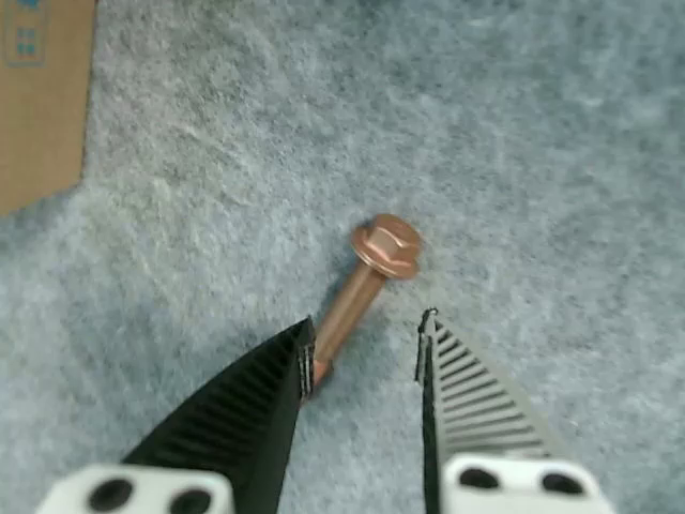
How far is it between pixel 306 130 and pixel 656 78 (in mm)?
88

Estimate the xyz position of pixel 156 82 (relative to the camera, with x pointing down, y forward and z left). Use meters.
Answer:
(-0.046, 0.128, 0.049)

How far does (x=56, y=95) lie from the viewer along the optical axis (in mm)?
117

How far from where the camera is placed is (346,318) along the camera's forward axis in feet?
0.466

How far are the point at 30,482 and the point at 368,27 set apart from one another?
0.205 metres

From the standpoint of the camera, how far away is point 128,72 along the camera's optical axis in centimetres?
12.8

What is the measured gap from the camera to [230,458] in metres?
0.083

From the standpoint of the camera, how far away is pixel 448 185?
0.132 meters

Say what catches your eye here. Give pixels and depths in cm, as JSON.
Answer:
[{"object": "copper-coloured bolt", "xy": [370, 280], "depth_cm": 13.6}]

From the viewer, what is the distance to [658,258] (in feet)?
0.446

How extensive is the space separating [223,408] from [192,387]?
2.98 inches

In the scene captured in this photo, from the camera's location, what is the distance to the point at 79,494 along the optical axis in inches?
2.77

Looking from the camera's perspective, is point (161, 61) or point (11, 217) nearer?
point (161, 61)

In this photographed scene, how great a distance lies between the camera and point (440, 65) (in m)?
0.121

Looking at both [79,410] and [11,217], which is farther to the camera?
[79,410]

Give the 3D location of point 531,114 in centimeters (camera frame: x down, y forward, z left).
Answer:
(-3.7, 12.4, -4.8)

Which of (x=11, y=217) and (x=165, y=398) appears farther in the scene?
(x=165, y=398)

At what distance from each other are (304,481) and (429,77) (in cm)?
14.3
